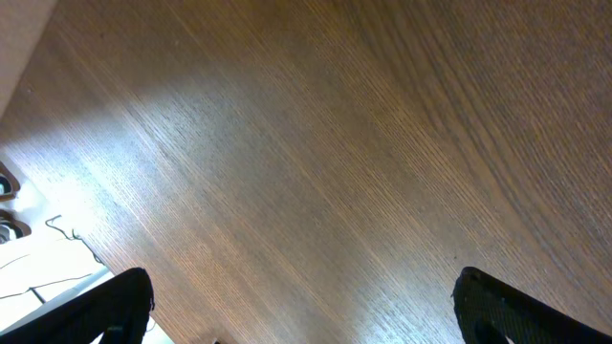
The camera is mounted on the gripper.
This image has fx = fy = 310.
The distance from the camera to the spot at x=371, y=74 is 22.0 cm.
Looking through the camera, the spot at x=381, y=167 is about 23.8 cm away.
The segment joining the spot at x=371, y=74 and the spot at x=381, y=167 has a length of 6.9 cm.
Of the spot at x=239, y=122 and the spot at x=174, y=221, the camera is farther from the spot at x=174, y=221.
The scene depth at the spot at x=404, y=125 is 22.4 cm.
The distance from the camera to the spot at x=257, y=33 is 23.5 cm.
From the viewpoint of this photo, the spot at x=430, y=43 is 20.5 cm away.
